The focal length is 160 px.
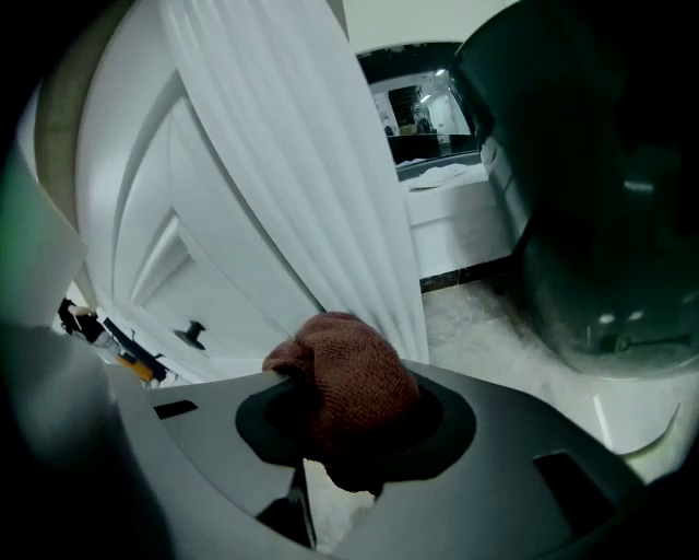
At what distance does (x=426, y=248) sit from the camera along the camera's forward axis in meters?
0.578

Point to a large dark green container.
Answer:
[589, 208]

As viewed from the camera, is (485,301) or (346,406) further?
(485,301)

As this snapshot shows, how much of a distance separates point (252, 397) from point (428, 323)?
682mm

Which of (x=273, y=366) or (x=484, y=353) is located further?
(x=484, y=353)

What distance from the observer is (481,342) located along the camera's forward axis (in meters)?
0.496

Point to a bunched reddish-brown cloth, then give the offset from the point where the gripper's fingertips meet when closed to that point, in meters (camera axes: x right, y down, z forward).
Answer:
[346,388], offset (0.004, -0.004, -0.041)

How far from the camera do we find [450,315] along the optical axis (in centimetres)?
61.3

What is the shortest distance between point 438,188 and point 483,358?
0.600m

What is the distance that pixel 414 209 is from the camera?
19.38 inches

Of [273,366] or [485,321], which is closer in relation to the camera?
[273,366]

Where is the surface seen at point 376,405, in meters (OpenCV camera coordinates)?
(0.010, 0.056, 0.061)

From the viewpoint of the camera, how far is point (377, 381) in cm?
6.7

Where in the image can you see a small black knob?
(196, 329)

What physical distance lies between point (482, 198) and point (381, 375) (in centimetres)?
64.2

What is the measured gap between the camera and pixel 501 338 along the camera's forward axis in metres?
0.466

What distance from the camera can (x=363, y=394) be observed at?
0.209ft

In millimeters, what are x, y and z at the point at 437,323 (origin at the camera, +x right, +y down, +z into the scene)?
(339, 184, 613)

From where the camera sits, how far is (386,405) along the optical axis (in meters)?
0.061

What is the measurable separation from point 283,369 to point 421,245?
590 mm
